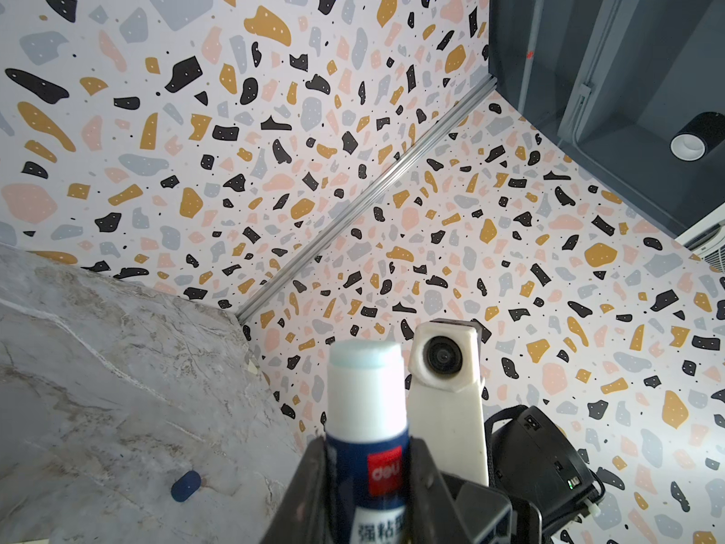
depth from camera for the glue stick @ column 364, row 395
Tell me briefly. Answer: 0.081 metres from the camera.
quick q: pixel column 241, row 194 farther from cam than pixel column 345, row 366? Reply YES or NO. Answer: YES
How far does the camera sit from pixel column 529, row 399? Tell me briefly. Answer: I'd say 0.642 metres.
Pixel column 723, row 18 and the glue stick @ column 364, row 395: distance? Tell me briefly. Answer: Estimated: 3.045 metres.
